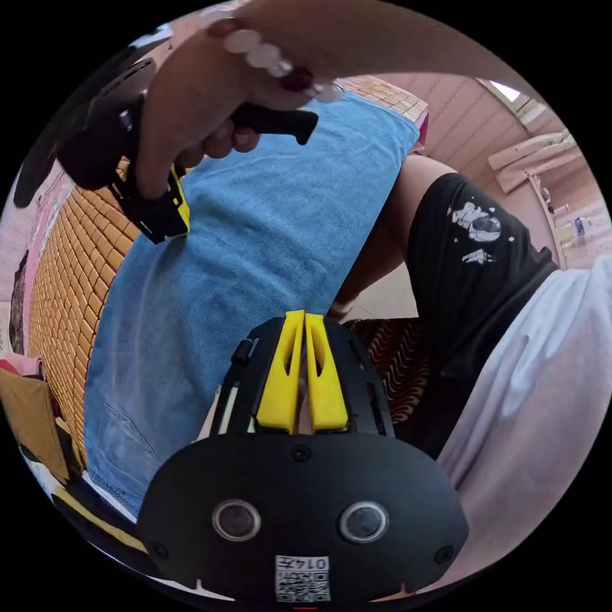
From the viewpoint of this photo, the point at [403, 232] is twenty-three centimetres away.
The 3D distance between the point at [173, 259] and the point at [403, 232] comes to twenty-nine centimetres.
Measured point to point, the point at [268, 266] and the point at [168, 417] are seventeen centimetres apart.
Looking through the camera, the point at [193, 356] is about thirteen centimetres away.
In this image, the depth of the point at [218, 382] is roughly thirteen centimetres.
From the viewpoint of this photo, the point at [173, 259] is fourteen centimetres away.
